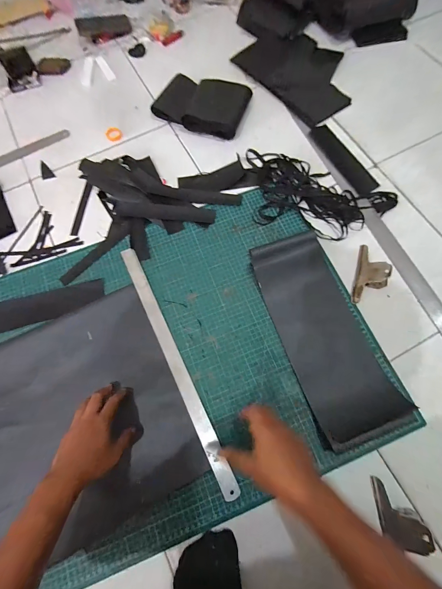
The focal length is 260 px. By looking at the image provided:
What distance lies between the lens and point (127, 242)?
0.607m

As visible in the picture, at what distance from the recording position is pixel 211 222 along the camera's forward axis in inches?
24.27

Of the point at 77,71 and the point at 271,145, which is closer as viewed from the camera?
the point at 271,145

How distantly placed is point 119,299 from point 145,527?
411 mm

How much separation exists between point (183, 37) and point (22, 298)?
0.939 meters

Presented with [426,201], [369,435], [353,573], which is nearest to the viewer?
[353,573]

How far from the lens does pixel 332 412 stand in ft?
1.539

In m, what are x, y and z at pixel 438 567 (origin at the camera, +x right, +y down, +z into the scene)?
(0.349, 0.438, 0.415)

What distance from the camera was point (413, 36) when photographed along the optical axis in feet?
2.650

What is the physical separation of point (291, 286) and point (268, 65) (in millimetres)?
701

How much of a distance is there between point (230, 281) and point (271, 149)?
0.393m

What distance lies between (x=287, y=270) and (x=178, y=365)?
0.992ft

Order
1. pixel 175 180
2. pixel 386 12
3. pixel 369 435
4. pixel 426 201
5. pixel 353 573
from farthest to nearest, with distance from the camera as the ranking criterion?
1. pixel 386 12
2. pixel 426 201
3. pixel 175 180
4. pixel 369 435
5. pixel 353 573

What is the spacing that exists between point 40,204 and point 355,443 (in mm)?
876

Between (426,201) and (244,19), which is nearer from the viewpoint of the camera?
(426,201)

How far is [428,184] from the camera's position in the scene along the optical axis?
735 mm

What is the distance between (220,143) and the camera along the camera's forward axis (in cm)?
69.6

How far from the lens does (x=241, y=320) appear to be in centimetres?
54.0

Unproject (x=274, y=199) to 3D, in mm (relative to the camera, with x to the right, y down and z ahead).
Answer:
(131, -229, 625)

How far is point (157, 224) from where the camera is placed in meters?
0.621

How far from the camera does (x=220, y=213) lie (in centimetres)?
62.3

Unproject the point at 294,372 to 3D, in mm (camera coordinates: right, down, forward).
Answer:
(145, 153, 506)

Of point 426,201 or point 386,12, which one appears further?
point 386,12
